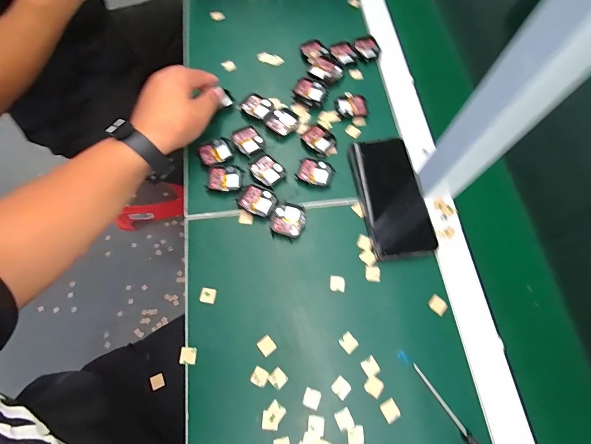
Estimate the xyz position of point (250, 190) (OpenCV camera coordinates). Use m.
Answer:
(-0.057, -0.040, 0.411)

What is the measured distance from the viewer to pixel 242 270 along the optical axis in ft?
1.254

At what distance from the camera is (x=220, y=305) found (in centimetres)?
36.5

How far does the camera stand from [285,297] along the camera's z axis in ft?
1.218

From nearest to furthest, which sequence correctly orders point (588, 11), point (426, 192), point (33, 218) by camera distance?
point (588, 11), point (33, 218), point (426, 192)

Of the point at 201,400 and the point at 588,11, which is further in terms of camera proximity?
the point at 201,400

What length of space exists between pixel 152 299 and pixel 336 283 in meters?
0.884

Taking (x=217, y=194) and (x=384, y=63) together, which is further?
(x=384, y=63)

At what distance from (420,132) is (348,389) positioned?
0.346 m

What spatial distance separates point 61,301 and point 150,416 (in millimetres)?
878

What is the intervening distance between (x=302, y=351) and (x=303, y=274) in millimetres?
84

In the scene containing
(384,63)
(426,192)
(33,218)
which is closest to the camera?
(33,218)

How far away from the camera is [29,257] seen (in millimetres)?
323

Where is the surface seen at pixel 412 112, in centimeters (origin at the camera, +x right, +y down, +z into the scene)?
(17.1, -16.0, 47.4)

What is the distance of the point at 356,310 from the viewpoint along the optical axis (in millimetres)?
367

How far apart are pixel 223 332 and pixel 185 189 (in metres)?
0.183

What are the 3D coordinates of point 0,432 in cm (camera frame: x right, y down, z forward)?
(-17.7, 12.6, 19.4)

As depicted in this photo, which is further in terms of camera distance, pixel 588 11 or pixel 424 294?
pixel 424 294

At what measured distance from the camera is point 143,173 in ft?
1.235

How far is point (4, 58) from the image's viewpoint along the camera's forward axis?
44.8cm

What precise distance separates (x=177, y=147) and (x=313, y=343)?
0.905 feet

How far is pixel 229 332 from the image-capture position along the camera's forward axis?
1.165 feet

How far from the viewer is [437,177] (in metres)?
0.375
